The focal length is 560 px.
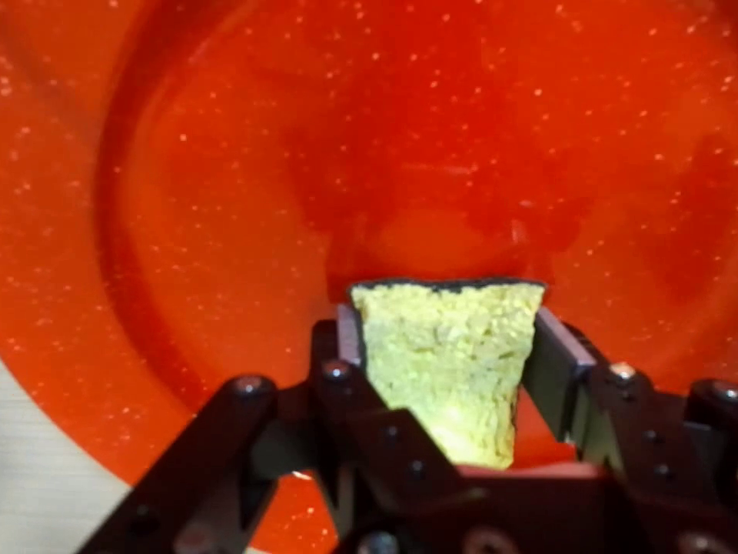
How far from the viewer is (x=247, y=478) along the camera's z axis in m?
0.112

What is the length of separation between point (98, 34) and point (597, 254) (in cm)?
13.4

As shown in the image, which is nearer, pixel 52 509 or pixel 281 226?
pixel 281 226

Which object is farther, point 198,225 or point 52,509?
point 52,509

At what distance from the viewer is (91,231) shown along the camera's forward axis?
14.3 centimetres

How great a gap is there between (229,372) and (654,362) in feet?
0.432

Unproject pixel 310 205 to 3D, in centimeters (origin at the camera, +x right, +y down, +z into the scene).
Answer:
(-1.6, -1.9, 15.1)

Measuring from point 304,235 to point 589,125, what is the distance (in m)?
0.077

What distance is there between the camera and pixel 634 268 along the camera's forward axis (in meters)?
0.160

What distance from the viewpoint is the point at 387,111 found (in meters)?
0.137

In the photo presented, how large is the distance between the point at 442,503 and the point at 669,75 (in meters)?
0.108

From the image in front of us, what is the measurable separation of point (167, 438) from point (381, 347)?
0.084 meters

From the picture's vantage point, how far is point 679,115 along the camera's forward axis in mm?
137

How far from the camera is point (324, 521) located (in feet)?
0.667

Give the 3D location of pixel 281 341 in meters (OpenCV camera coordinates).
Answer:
(-0.028, 0.020, 0.176)

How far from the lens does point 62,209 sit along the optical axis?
137 millimetres

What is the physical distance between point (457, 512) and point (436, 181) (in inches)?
3.50

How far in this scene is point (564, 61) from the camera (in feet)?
0.428

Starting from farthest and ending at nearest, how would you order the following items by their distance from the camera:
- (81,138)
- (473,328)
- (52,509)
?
(52,509)
(473,328)
(81,138)

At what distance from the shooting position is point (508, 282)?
0.511ft

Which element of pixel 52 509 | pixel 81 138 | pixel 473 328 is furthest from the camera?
pixel 52 509

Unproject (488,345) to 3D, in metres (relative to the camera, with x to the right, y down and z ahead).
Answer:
(0.032, 0.018, 0.152)
